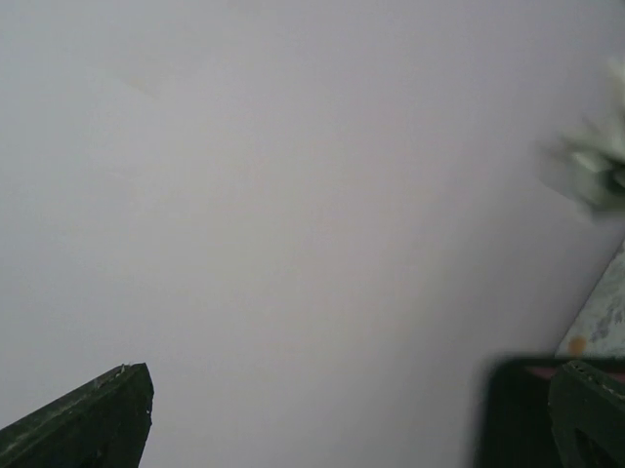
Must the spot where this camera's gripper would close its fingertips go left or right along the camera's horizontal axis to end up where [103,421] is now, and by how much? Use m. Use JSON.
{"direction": "left", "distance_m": 0.047}

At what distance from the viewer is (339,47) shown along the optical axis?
1.731 feet

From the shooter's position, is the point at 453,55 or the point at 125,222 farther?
the point at 453,55

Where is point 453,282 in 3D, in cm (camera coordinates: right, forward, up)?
(20.4, 59.6, -7.0)

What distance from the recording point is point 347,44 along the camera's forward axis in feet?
1.737

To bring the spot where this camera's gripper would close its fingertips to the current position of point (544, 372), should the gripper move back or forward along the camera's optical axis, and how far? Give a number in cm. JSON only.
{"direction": "forward", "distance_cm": 6.0}

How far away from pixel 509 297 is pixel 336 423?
31.5 centimetres

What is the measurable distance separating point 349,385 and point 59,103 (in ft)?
1.579

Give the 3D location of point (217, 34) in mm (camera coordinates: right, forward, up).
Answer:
(-109, 492, 230)

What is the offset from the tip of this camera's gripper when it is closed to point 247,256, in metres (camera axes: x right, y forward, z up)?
(-0.087, 0.430, 0.006)

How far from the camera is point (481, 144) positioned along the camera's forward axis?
58.7 cm

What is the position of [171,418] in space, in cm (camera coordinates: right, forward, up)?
(-17.0, 52.3, -22.4)

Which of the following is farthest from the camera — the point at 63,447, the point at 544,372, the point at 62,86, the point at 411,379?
the point at 411,379

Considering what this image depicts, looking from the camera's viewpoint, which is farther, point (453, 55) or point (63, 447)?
point (453, 55)

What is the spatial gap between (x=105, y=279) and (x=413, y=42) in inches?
18.91

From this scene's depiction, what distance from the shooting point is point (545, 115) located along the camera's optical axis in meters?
0.607

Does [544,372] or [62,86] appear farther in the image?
[62,86]

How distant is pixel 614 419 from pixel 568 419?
0.016 metres

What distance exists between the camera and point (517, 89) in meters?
0.592

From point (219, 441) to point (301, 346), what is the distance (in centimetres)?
15.4

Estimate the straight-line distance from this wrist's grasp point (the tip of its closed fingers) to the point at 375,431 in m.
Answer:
0.558

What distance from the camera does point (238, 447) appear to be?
0.545 metres

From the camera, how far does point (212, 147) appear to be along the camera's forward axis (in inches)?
19.78

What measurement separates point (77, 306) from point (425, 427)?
19.25 inches

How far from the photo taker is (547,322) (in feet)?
2.115

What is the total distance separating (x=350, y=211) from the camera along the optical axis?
0.550 m

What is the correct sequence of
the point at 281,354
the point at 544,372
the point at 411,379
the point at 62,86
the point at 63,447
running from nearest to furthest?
1. the point at 63,447
2. the point at 544,372
3. the point at 62,86
4. the point at 281,354
5. the point at 411,379
